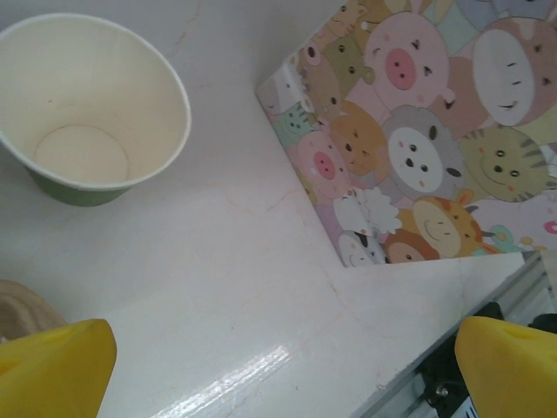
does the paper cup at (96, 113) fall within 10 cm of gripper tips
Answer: No
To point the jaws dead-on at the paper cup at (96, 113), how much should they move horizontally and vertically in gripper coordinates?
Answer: Left: 13.2 cm, then up: 2.8 cm
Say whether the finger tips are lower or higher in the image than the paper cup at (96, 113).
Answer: Lower
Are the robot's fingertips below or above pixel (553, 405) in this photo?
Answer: Above
